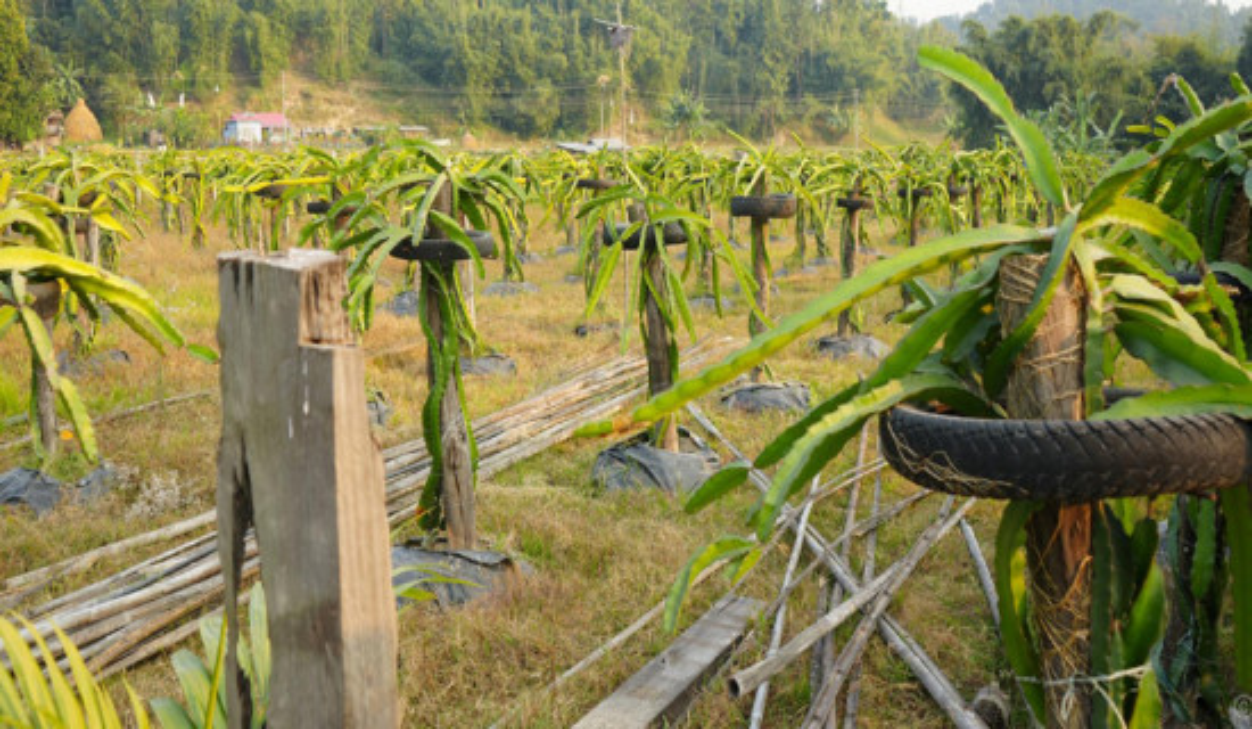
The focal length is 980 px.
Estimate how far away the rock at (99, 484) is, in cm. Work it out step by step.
Edge pixels: (76, 498), (121, 468)
Actual size ≈ 26.3 cm
Size in the image = sqrt((121 - 76)^2 + (498 - 468)^2) = 54 px
Distance = focal length * actual size / size in the image = 980 * 26.3 / 54 = 477.3 cm
